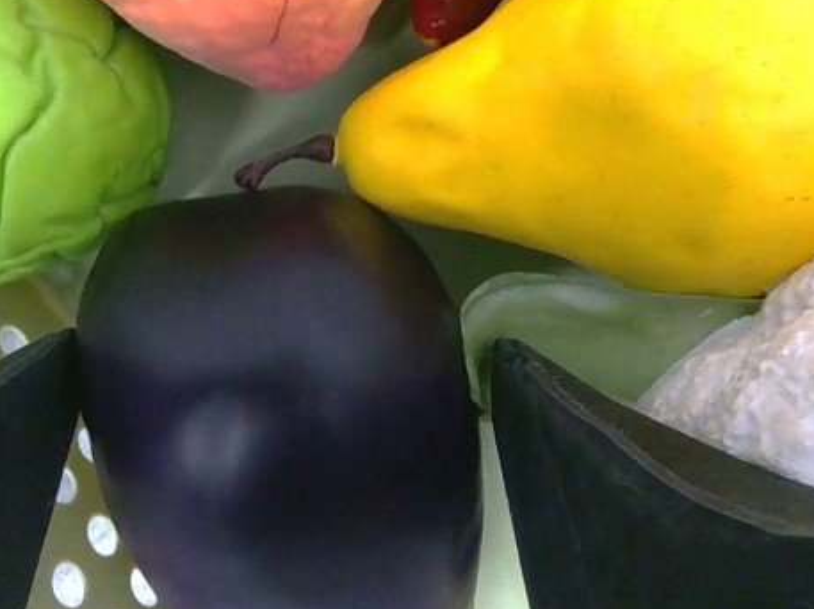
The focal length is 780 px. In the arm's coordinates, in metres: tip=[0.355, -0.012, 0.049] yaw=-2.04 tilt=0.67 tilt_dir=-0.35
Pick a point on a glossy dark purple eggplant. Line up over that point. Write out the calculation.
Glossy dark purple eggplant: pixel (271, 422)
Spot straight below the gripper: (280, 353)
Offset right in the picture ≈ 0.003 m
Offset up in the picture ≈ 0.000 m
Picture right, in the arm's axes = (cos(yaw), sin(yaw)) = (cos(-2.04), sin(-2.04)) = (-0.452, -0.892)
Picture up, in the arm's axes = (-sin(yaw), cos(yaw)) = (0.892, -0.452)
Move = offset right · picture right + offset up · picture up = 0.003 · (-0.452, -0.892) + 0.000 · (0.892, -0.452) = (-0.001, -0.003) m
Goal = tip + move = (0.355, -0.012) + (-0.001, -0.003) = (0.354, -0.015) m
Length of the move = √((-0.001)² + (-0.003)²) = 0.003 m
Lined up to begin with (within 0.02 m)? 0.003 < 0.02, so yes
